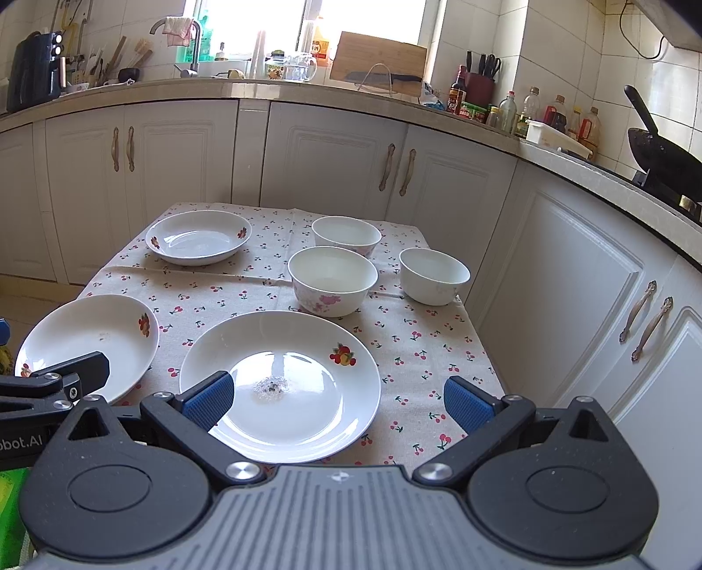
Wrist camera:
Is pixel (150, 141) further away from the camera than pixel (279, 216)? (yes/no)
yes
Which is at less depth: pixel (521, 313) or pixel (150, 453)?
Pixel (150, 453) is nearer the lens.
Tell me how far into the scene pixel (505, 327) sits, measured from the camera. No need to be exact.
Approximately 90 centimeters.
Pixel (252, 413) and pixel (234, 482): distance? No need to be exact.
Around 23 centimeters, point to point.
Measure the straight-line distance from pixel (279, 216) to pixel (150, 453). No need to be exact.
Approximately 64 centimeters.
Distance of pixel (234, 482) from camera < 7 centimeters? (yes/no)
yes
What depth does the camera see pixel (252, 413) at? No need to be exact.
That's 27 centimeters.
